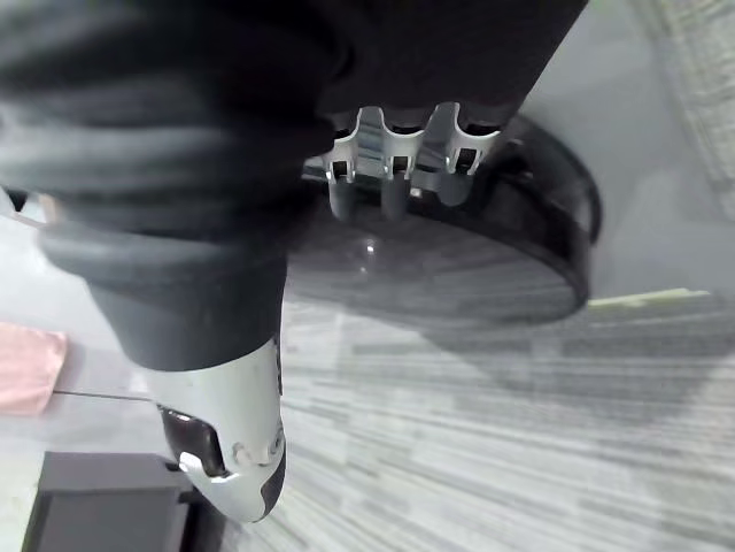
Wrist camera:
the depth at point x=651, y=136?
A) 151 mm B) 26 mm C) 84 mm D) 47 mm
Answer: A
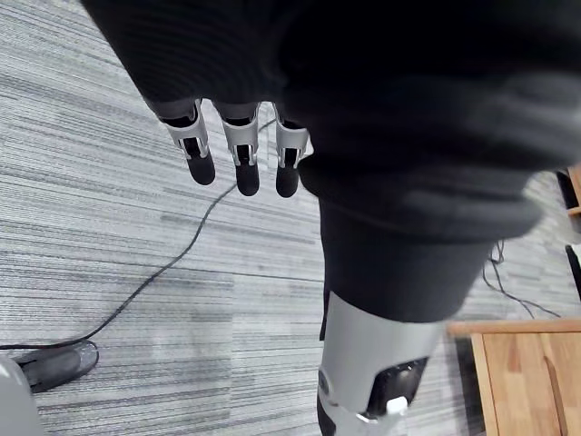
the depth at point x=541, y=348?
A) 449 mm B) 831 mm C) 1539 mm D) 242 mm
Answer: B
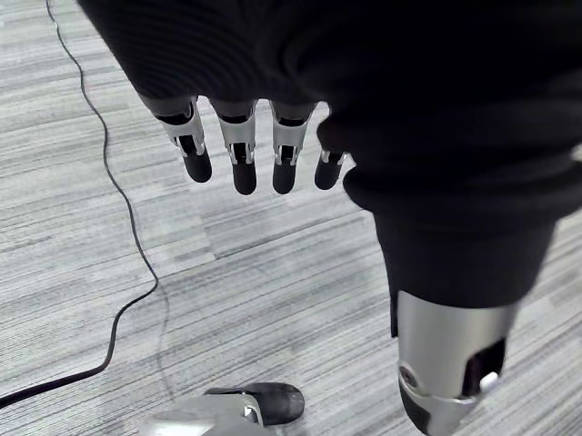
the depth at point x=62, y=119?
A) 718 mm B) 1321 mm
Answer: A
